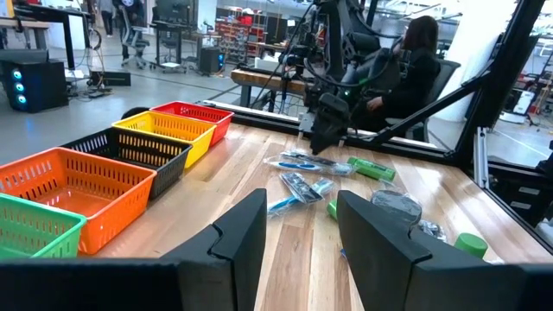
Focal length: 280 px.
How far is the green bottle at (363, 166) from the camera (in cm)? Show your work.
Actual span ≈ 9.8 cm
Edges: (347, 161), (393, 177)
Span in pixels = sqrt((393 - 347)^2 + (177 - 161)^2) = 49 px
Distance = focal length * actual span / span in pixels = 280 * 9.8 / 49 = 56.0 cm
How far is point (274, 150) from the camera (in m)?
0.635
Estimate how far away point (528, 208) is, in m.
0.742
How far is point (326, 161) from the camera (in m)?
0.611
